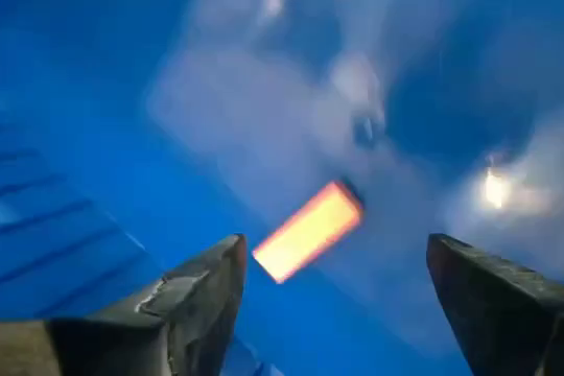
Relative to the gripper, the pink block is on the left.
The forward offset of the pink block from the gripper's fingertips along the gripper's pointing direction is 3 inches.
